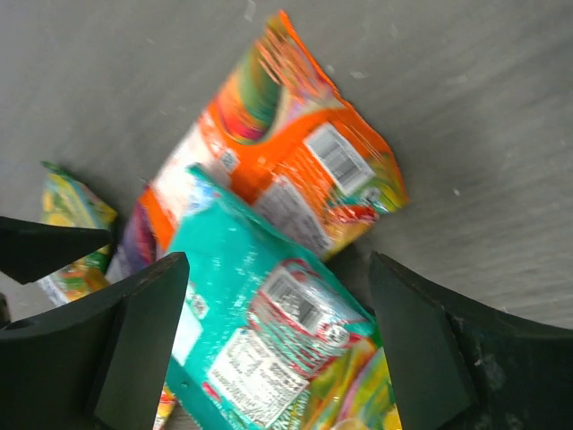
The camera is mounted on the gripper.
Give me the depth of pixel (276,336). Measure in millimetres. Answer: 190 mm
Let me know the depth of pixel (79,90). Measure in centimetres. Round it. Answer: 35 cm
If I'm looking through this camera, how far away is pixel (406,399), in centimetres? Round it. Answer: 11 cm
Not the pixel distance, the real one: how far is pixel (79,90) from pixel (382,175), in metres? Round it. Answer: 0.32 m
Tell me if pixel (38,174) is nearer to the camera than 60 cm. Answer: yes
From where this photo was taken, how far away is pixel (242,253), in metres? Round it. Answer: 0.19 m
